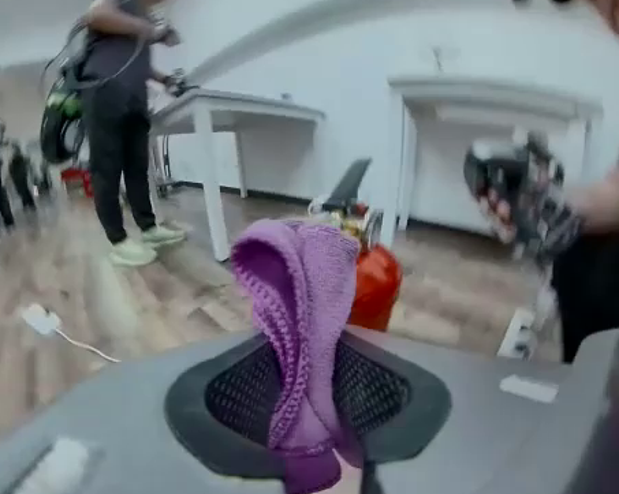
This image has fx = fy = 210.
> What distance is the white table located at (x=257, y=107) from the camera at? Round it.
That's 78 centimeters.
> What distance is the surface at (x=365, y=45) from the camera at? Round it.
That's 88 centimeters.
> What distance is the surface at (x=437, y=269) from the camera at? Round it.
That's 84 centimeters.
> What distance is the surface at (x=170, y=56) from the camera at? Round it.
That's 160 centimeters.
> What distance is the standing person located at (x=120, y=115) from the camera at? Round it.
That's 58 centimeters.
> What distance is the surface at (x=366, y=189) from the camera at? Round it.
That's 131 centimeters.
